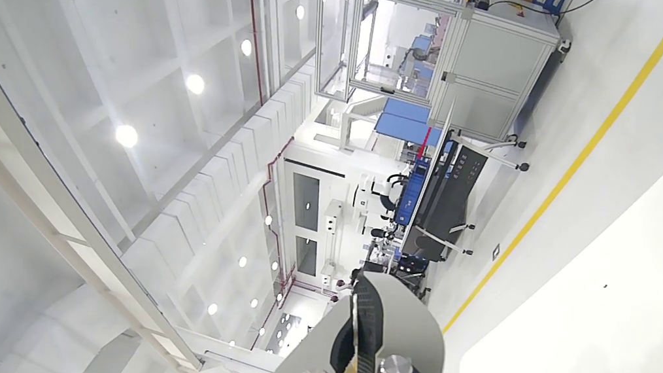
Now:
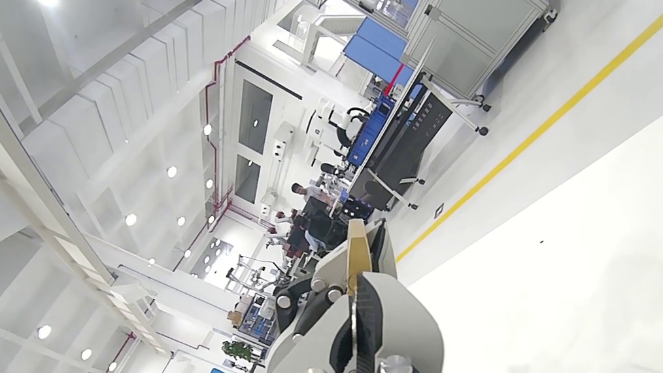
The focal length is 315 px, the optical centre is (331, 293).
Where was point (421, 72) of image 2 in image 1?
[449, 130]
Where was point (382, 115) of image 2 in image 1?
[419, 176]
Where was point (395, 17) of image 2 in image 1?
[414, 91]
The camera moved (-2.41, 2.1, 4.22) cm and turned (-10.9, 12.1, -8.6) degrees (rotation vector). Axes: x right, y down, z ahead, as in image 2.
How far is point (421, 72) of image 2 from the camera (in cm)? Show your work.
Same point in image 1: (449, 130)
Lens distortion: small
Corrected for the turn = (449, 130) rotated by (10.9, -12.1, 8.6) degrees = (415, 76)
Parallax in x = 415 - 421 = -6 px, too small to triangulate
Depth ~ 244.8 cm
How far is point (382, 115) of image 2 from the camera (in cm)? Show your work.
Same point in image 1: (419, 176)
Lens distortion: small
Corrected for the turn = (419, 176) rotated by (10.9, -12.1, 8.6) degrees = (377, 120)
Parallax in x = 377 - 382 = -5 px, too small to triangulate
Depth ~ 271.2 cm
